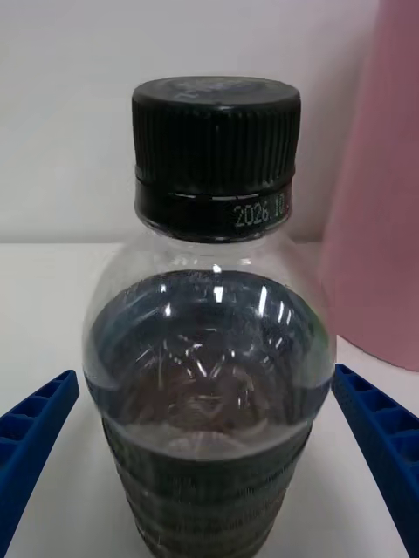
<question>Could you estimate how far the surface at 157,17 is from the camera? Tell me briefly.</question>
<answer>It's 9.9 in away.</answer>
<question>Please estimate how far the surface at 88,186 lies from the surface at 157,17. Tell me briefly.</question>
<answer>That's roughly 6.0 in.</answer>
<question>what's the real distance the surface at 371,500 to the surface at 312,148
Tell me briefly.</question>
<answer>I get 10.4 in.</answer>
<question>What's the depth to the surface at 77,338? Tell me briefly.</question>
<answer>Estimated at 10.0 in.</answer>
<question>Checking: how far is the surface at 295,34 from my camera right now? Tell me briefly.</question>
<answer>10.0 in.</answer>
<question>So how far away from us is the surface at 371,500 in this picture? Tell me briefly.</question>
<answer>I'd estimate 6.6 in.</answer>
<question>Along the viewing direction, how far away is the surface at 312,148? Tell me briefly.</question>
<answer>Roughly 12.0 in.</answer>
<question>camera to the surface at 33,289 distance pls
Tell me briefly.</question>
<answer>Around 11.9 in.</answer>
